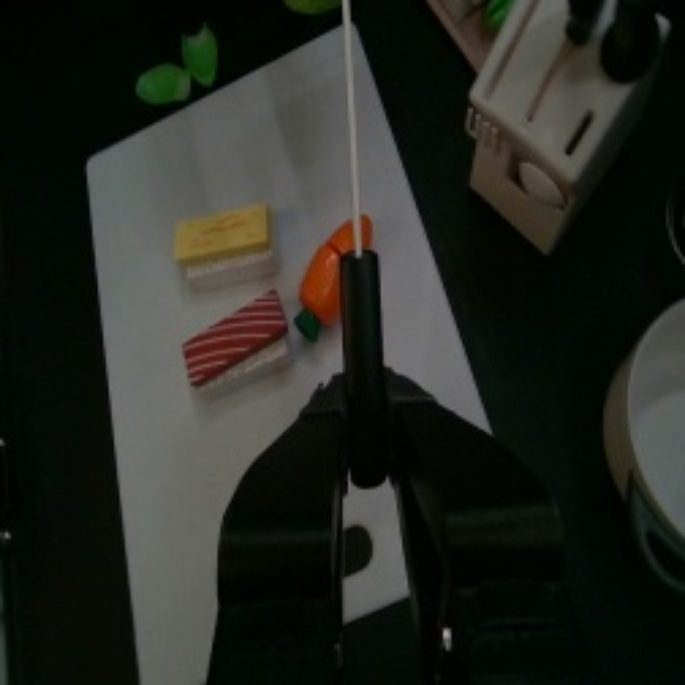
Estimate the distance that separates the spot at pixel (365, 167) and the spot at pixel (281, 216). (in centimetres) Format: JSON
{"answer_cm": 8.1}
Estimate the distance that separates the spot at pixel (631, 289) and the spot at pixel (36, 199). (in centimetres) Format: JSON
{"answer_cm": 54.7}
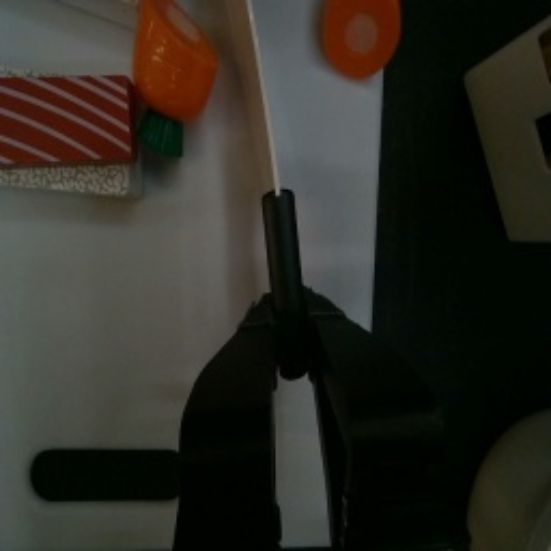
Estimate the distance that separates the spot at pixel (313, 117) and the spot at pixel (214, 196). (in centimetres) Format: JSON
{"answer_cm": 6.2}
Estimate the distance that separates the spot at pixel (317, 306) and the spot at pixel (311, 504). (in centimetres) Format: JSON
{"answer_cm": 11.5}
